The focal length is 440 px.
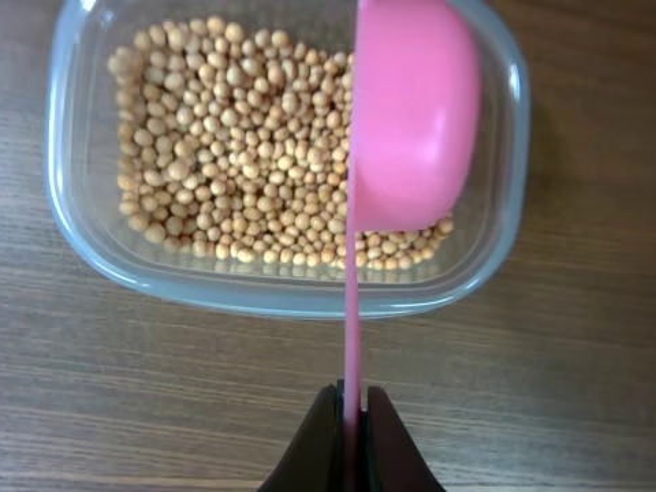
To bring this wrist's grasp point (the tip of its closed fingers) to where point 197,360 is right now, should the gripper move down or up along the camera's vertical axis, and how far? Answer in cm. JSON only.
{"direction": "down", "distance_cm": 2.2}

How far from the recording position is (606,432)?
0.241 metres

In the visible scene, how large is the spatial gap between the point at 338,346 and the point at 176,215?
0.338 feet

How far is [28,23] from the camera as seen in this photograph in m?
0.211

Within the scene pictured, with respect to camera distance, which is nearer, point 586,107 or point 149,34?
point 149,34

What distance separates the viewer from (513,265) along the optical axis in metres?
0.233

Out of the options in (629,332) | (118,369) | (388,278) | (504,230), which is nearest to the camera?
(504,230)

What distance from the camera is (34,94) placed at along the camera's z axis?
0.212m

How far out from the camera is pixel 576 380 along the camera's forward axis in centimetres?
23.9

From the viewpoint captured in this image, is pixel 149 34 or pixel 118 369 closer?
pixel 149 34

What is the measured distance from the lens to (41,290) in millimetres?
216

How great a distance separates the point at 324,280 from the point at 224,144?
7.2 cm

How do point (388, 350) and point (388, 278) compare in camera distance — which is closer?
point (388, 278)

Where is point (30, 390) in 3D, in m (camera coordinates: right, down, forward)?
(-0.141, 0.069, 0.217)

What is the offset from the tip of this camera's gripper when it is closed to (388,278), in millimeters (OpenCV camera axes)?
(20, -22, 86)

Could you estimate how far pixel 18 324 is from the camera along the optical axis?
0.216m

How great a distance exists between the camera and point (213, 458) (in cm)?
22.5

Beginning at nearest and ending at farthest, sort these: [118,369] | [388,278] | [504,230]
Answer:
1. [504,230]
2. [388,278]
3. [118,369]

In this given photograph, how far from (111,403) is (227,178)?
4.98 inches

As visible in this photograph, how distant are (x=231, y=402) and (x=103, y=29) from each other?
0.556 feet

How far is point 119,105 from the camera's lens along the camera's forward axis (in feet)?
0.540

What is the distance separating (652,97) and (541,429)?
0.196m

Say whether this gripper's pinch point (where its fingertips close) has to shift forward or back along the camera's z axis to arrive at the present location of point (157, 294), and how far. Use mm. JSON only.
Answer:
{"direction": "forward", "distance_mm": 58}

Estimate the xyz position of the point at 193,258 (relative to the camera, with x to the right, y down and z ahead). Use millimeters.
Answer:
(-50, 5, 169)

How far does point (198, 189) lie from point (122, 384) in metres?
0.108

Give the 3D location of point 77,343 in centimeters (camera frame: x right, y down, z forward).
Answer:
(-12.0, 4.7, 21.8)

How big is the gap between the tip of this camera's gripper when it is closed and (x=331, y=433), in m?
0.025
